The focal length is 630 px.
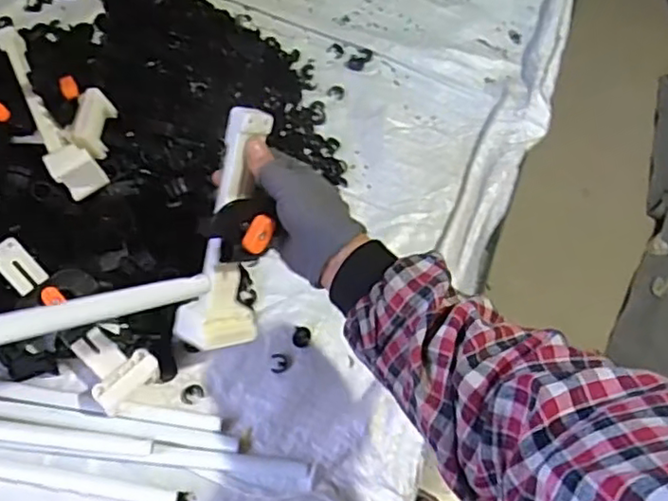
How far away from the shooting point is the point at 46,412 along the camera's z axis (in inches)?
23.27

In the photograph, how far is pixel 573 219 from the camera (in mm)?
1755

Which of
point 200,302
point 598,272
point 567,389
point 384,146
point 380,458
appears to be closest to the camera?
point 567,389

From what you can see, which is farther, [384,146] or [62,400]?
[384,146]

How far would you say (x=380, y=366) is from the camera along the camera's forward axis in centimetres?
45.0

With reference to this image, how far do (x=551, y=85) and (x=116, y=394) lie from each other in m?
0.620

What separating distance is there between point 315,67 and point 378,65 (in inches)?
3.25

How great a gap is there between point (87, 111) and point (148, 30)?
0.186 meters

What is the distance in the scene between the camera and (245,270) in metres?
0.671

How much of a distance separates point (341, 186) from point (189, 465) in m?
0.345

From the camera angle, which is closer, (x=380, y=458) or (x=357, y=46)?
(x=380, y=458)

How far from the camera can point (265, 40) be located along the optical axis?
0.817 meters

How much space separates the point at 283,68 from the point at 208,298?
1.268 feet

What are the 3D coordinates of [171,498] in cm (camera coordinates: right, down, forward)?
(-14.8, 22.7, 57.4)

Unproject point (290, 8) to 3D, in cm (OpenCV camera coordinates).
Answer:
(-5.9, -32.9, 86.1)

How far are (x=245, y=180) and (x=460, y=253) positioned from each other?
28.4 cm

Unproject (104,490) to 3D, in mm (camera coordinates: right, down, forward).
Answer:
(-211, 220, 576)

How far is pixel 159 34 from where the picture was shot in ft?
2.550

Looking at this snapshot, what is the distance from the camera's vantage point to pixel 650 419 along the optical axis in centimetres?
29.1

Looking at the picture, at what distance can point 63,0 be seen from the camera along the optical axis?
0.837 metres

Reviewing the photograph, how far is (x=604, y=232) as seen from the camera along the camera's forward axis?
65.81 inches

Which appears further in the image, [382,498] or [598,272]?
[598,272]

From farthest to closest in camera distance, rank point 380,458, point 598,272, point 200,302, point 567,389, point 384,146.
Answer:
point 598,272, point 384,146, point 380,458, point 200,302, point 567,389
